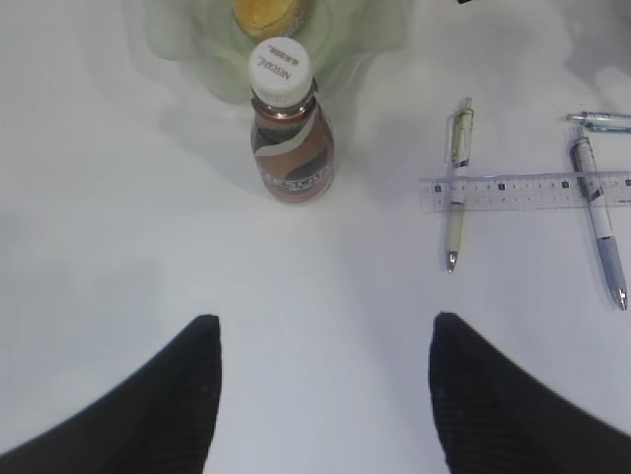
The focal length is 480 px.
Question: Using clock directions with 12 straight ahead, is the ruler at pixel 548,190 nearer 9 o'clock or 3 o'clock for someone behind the camera facing the same way?
Answer: 3 o'clock

Question: Which side of the image centre has room free of the silver pen at pixel 584,160, left or right?
Answer: left

